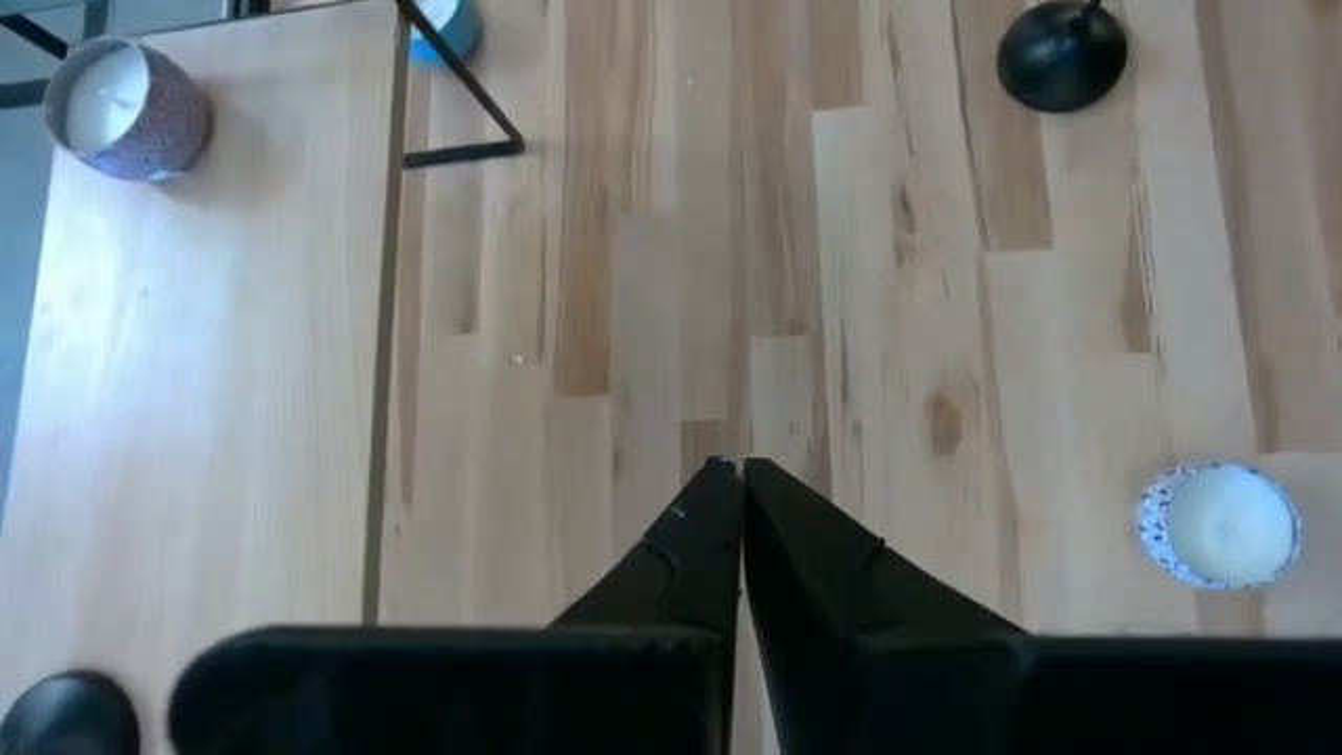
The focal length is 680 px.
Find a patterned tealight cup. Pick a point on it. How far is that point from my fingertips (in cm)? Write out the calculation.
Where the fingertips would meet: at (738, 502), depth ≈ 11.0 cm
Patterned tealight cup: at (1217, 525), depth ≈ 33.0 cm
Forward = object depth − fingertip depth = 33.0 − 11.0 = 22.0 cm
Right of the fingertips ≈ 25.6 cm
Down from the fingertips ≈ 5.0 cm
Straight-line distance = √(forward² + right² + down²) = √(22.0² + 25.6² + 5.0²) = 34.1 cm
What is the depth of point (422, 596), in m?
0.432
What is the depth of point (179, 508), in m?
0.307
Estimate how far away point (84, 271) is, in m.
0.337
